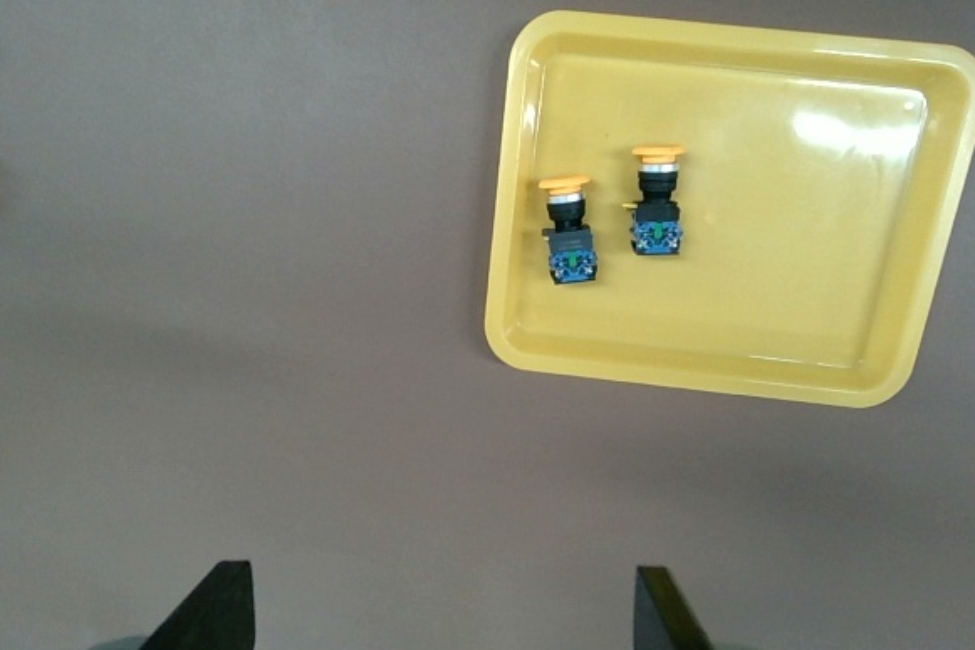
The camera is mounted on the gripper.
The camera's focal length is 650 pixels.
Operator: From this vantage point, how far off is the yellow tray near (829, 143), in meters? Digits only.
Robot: 0.486
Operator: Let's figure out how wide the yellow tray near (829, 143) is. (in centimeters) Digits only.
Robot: 33.4
